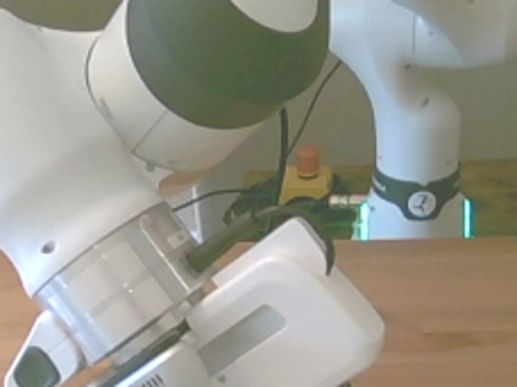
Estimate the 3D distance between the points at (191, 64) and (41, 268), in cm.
12.1
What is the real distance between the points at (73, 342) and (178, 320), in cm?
5.2
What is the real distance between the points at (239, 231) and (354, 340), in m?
0.077
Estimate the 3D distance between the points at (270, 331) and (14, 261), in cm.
13.3
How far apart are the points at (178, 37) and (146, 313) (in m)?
0.129
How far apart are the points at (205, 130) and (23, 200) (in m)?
0.096
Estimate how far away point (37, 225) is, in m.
0.428
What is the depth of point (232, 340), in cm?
44.5
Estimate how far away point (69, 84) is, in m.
0.444
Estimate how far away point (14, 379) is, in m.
0.473
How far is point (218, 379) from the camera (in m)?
0.452
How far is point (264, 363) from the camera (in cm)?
44.1
